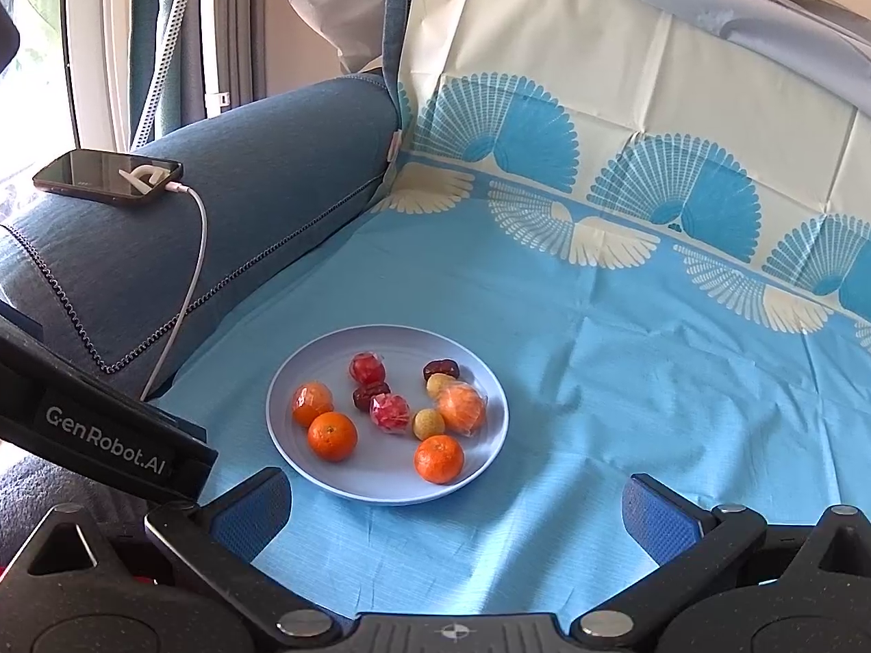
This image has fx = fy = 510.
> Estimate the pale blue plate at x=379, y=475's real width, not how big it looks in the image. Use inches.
roughly 7.7 inches
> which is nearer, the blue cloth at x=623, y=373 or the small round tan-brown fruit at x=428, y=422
Going with the small round tan-brown fruit.
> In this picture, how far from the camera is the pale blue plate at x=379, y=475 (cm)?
Looks like 37.8 centimetres.
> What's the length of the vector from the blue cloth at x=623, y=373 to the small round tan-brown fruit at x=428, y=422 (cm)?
Around 22.4 centimetres, point to point.
